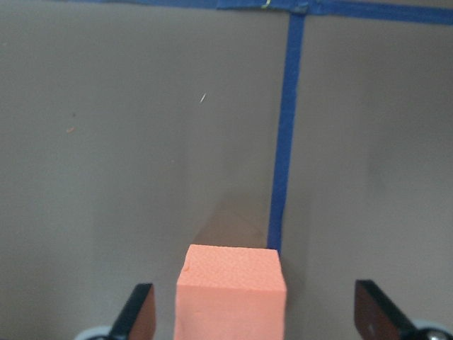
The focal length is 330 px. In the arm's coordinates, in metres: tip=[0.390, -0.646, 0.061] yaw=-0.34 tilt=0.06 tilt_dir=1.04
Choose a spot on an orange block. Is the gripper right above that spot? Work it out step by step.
Orange block: at (231, 288)
Spot straight below the gripper: (250, 279)
Gap right in the image ≈ -0.010 m
Gap up in the image ≈ -0.001 m
Image right, in the arm's axes = (cos(yaw), sin(yaw)) = (cos(-0.34), sin(-0.34)) = (0.943, -0.333)
Image up, in the arm's axes = (-sin(yaw), cos(yaw)) = (0.333, 0.943)
Move = gap right * image right + gap up * image up = -0.010 * (0.943, -0.333) + (-0.001) * (0.333, 0.943) = (-0.010, 0.002) m
New position = tip + move = (0.390, -0.646) + (-0.010, 0.002) = (0.380, -0.644) m
Distance to move = sqrt((-0.010)^2 + 0.002^2) = 0.010 m
Lined up (within 0.02 m)? 0.010 < 0.02, so yes
